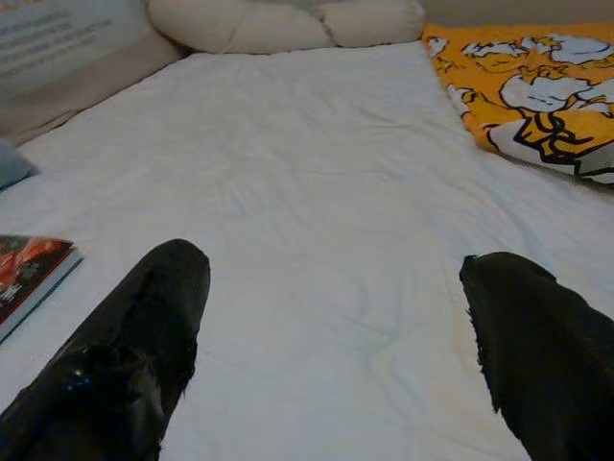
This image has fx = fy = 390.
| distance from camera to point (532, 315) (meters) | 0.073 |
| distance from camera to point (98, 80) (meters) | 0.855 |
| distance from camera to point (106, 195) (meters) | 0.519 |
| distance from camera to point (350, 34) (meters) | 1.026 |
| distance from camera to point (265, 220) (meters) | 0.446 |
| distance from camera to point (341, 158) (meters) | 0.547 |
